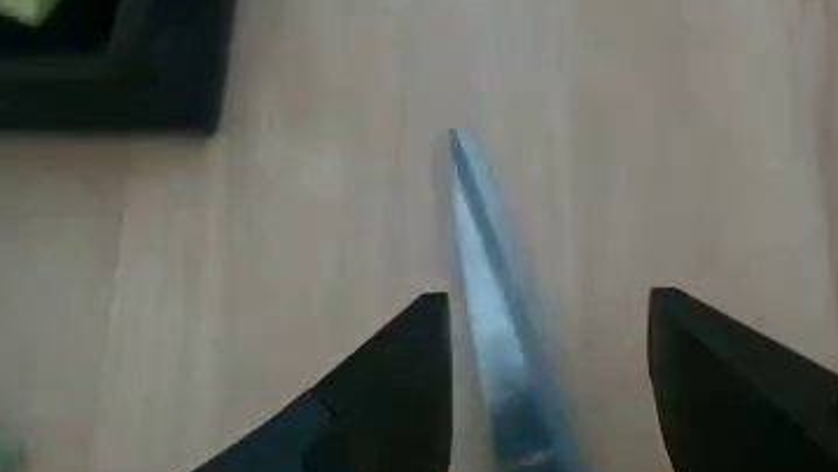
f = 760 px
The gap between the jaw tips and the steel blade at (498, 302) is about 3.3 cm.
